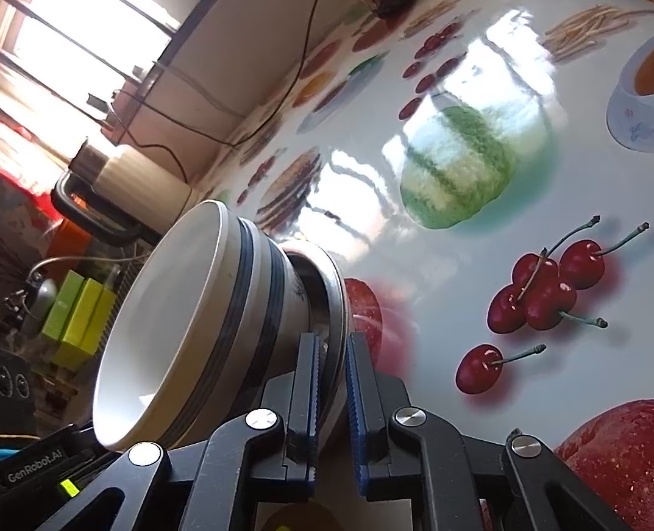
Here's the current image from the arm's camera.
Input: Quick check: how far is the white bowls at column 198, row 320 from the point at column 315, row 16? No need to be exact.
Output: They're about 649 millimeters apart.
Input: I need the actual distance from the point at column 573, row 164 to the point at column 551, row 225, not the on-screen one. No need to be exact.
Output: Close to 30 millimeters.
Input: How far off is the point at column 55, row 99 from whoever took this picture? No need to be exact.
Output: 662 millimeters or so.
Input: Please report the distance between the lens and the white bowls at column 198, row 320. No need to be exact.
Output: Close to 98 millimeters.
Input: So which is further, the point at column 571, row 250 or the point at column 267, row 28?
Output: Farther: the point at column 267, row 28
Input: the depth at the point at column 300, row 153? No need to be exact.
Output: 355 millimeters from the camera.
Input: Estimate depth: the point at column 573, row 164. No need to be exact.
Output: Approximately 125 millimeters.
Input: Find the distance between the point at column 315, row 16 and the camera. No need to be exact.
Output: It's about 559 millimeters away.
